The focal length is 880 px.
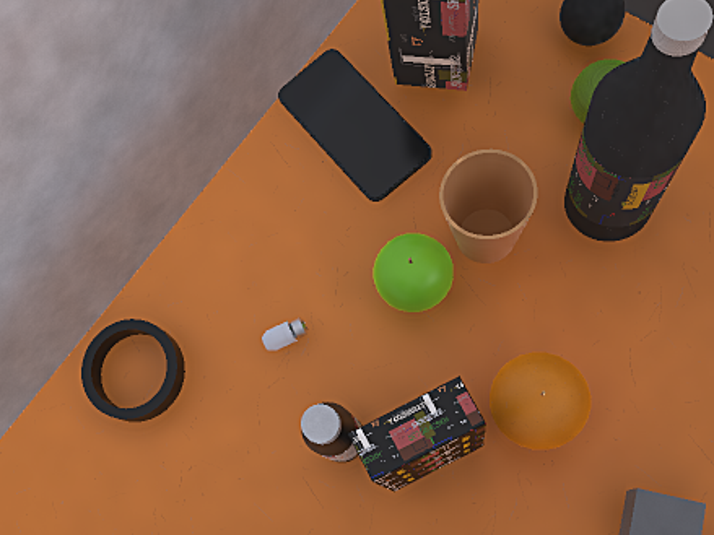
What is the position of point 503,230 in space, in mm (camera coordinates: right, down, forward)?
(132, -33, 824)

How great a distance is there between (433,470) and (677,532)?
19.5cm

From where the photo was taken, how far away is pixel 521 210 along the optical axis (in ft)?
2.55

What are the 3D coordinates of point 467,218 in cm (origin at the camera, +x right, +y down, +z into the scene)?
(10.1, -4.4, 83.1)

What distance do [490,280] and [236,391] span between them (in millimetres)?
255

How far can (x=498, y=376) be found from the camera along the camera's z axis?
0.74m

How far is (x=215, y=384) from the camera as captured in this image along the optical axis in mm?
821

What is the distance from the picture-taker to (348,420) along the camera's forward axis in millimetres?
705

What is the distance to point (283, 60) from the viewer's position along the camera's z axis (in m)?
1.17

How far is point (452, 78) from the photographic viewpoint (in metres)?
0.85

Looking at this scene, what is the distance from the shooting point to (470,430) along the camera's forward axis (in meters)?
0.60

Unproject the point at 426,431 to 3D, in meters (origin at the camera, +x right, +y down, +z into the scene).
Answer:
(0.048, 0.113, 0.607)

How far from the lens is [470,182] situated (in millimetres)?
779

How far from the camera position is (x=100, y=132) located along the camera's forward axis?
92.7 cm
